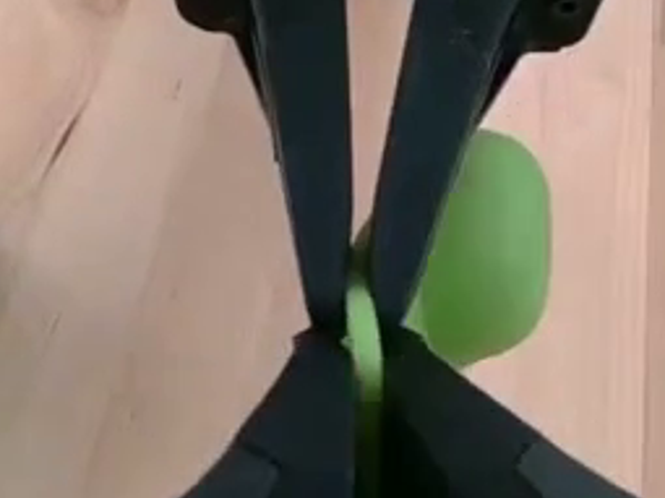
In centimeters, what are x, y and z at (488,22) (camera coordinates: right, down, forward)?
(1.9, -2.8, 10.7)

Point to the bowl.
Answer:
(496, 243)

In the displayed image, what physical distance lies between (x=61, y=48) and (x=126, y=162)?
66 mm

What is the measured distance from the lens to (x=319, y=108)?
4.39 inches

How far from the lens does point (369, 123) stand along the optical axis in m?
0.354

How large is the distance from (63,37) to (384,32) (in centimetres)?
14.0

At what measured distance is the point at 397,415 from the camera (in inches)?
3.46

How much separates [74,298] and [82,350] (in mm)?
21

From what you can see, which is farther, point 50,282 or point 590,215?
point 590,215

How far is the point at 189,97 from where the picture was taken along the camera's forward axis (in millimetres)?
352

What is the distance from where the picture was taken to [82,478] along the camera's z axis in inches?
10.86

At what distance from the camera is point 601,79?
381 millimetres

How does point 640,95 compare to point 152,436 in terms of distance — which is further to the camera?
point 640,95

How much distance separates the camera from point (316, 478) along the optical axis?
7.0 centimetres

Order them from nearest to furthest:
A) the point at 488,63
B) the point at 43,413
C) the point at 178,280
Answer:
the point at 488,63 < the point at 43,413 < the point at 178,280

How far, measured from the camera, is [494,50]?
0.107 meters

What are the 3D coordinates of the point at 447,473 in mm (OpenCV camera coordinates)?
(10, 19, 73)

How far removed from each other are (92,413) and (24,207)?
0.088m
